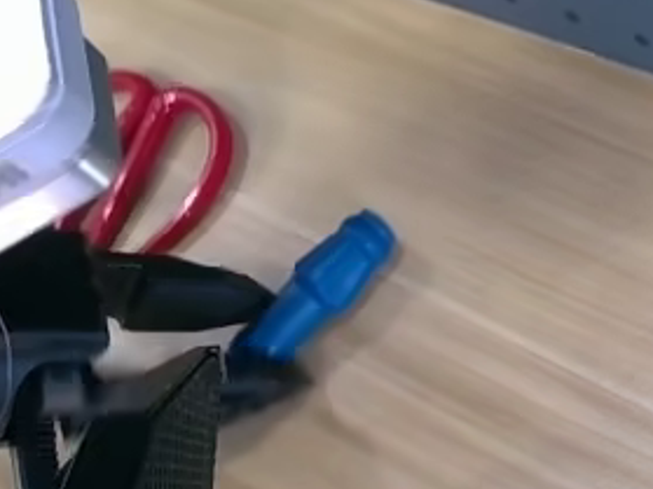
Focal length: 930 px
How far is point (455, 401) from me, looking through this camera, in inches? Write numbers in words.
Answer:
Eleven inches
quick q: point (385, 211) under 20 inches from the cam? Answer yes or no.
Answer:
Yes
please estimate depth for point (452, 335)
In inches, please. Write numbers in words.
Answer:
Eleven inches
